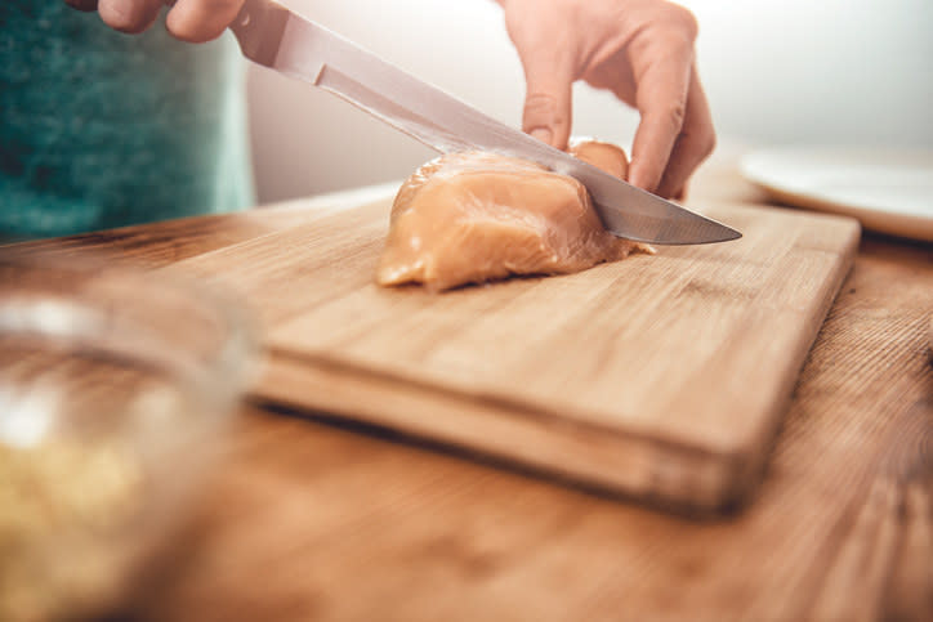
I want to know how far the raw chicken breast at (x=498, y=222) is from the camera.
490 millimetres.
I want to know how far pixel (x=241, y=469) is from the camera.
365 millimetres.
I want to know how far pixel (x=23, y=490) is from the camera.
314 millimetres.
I want to know how far pixel (x=490, y=272) is from the camera.
485 millimetres.
I want to know how far pixel (x=505, y=209) is from the camera.
507 millimetres.
